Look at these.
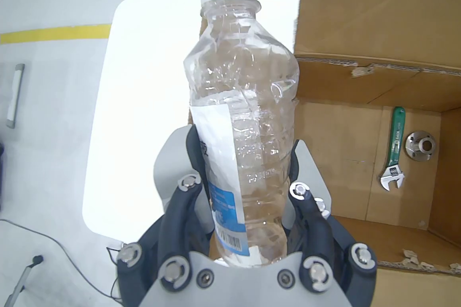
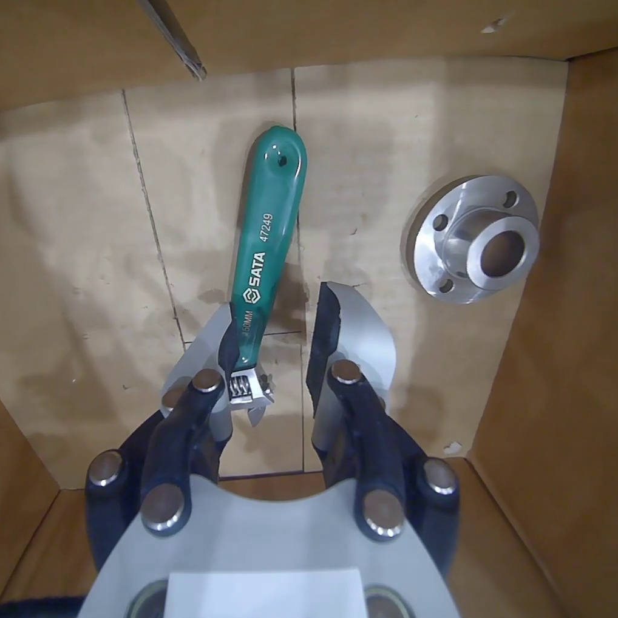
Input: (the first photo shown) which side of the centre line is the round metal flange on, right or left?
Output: right
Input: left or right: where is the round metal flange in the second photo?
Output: right
